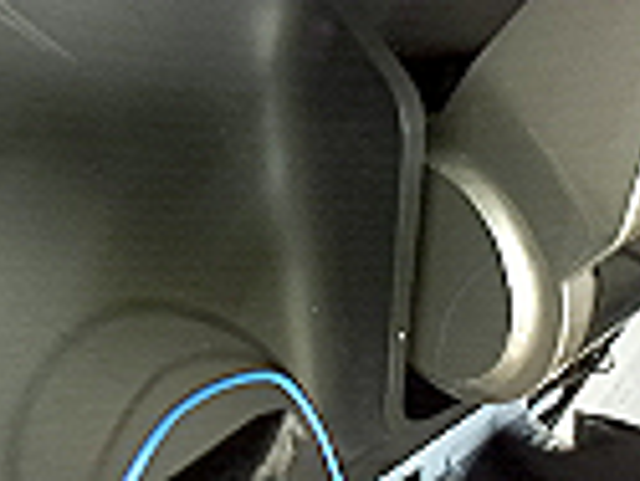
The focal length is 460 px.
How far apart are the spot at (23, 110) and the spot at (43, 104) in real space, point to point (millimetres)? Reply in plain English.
Between the spot at (23, 110) and the spot at (43, 104), the distance is 5 mm.
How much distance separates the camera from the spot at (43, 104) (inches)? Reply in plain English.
Looking through the camera, the spot at (43, 104) is about 5.4 in away.
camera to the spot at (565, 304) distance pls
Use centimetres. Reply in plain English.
The distance between the lens and the spot at (565, 304) is 14.5 cm.
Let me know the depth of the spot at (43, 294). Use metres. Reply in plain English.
From the viewpoint of this photo, the spot at (43, 294) is 0.151 m away.
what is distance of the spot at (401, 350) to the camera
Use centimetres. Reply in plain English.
The estimated depth of the spot at (401, 350) from the camera is 20.0 cm.
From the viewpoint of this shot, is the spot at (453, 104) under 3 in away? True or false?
false
